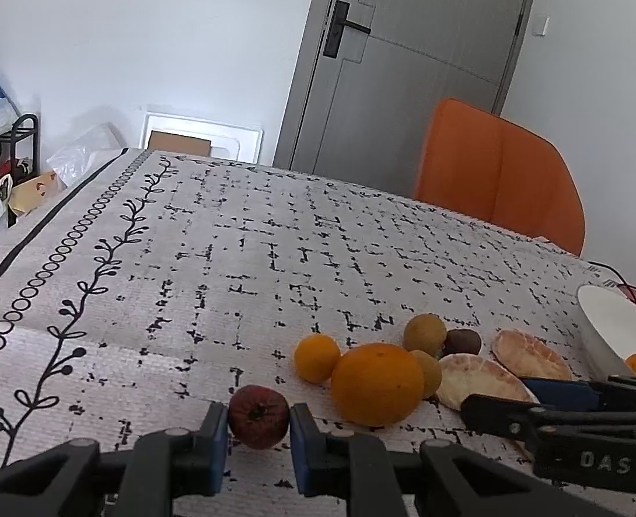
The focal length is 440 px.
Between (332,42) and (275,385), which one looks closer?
(275,385)

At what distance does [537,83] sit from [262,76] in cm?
108.1

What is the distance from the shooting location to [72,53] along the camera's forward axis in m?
1.379

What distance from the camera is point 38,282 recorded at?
20.8 cm

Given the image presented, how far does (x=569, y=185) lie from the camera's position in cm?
86.0

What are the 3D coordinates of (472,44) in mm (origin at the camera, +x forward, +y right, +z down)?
(1573, 662, -900)

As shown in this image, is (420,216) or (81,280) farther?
(420,216)

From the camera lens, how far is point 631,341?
0.363m

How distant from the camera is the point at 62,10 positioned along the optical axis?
1284 mm

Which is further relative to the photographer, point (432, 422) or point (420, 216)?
point (420, 216)

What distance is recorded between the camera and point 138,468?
74mm

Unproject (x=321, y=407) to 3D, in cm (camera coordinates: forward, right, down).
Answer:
(19.6, 0.2, 6.9)

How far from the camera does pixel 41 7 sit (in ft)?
4.112

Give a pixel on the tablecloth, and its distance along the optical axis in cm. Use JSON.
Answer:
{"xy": [206, 248], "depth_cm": 29.6}

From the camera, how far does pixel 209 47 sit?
58.04 inches

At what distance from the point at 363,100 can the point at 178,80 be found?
2.361 ft

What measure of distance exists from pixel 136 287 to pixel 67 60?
1663 mm

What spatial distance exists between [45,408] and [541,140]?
103.1cm
